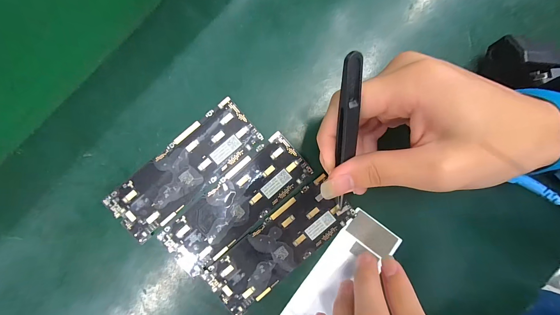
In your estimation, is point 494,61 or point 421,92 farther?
point 494,61

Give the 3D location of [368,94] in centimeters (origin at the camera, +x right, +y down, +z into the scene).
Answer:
(4.9, -3.5, 13.4)

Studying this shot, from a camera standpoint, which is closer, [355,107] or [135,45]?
[355,107]

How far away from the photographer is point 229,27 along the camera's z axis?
0.625ft

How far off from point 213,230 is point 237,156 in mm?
61

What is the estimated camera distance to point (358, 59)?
12.0 cm

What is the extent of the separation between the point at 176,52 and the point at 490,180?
225 millimetres

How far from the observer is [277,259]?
19.2 centimetres

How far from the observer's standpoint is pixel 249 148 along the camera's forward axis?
19.4 centimetres

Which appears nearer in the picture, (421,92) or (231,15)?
(421,92)

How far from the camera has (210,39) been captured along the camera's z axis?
188mm

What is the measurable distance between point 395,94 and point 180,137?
0.505ft

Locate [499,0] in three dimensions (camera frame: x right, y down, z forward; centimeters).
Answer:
(18.5, -13.2, 20.4)

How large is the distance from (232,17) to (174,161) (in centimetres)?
12.3

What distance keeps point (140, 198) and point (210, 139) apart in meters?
0.070

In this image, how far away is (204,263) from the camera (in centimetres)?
19.0

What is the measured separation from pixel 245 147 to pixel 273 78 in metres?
0.060

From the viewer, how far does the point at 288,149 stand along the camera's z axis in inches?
7.65

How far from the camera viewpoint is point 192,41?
0.187 metres

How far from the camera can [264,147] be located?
19.3 centimetres

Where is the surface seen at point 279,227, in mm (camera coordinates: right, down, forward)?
(0, 56, 193)
